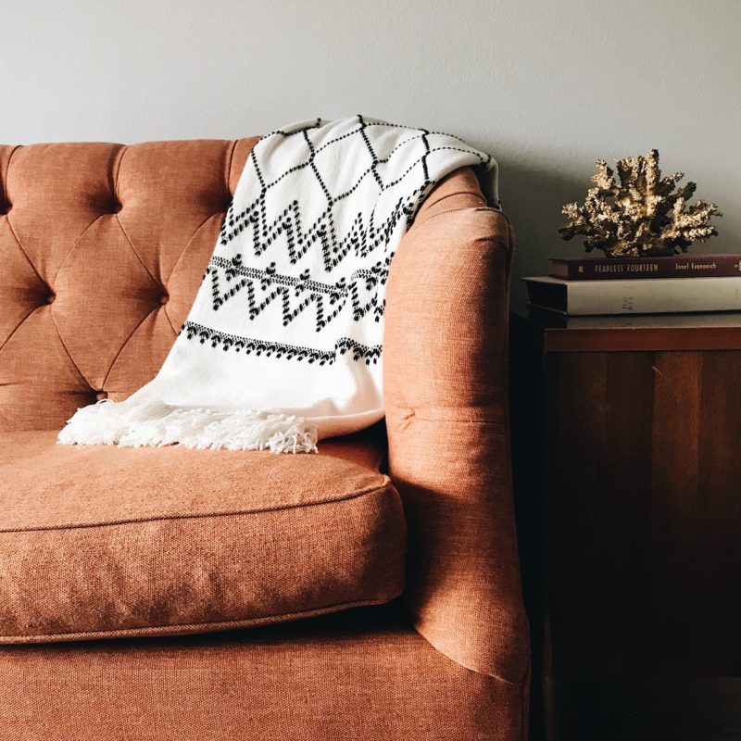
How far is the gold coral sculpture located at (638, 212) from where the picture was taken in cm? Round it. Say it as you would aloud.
One hundred twenty-five centimetres.

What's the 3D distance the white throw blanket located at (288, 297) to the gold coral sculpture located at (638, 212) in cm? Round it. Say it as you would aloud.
Forty-one centimetres.

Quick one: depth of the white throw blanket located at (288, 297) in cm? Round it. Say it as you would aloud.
One hundred twenty-eight centimetres.

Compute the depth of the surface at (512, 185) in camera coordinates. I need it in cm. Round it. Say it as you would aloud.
One hundred forty-eight centimetres.

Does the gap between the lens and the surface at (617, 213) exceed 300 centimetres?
No.

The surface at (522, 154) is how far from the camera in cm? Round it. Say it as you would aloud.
One hundred forty-six centimetres.

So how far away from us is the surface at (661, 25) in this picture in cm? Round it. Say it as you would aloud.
One hundred forty-two centimetres.

